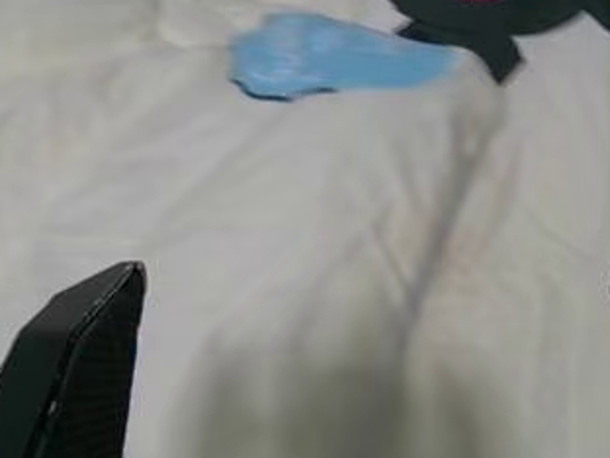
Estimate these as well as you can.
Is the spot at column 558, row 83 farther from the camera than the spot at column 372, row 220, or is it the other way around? the spot at column 558, row 83
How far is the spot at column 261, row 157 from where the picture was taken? 10.7in
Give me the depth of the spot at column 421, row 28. 15.8in
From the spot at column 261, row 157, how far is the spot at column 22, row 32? 4.3in
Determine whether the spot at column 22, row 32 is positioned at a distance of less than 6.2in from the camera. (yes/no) no
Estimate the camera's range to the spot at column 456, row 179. 11.1in
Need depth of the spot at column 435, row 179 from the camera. 10.8in
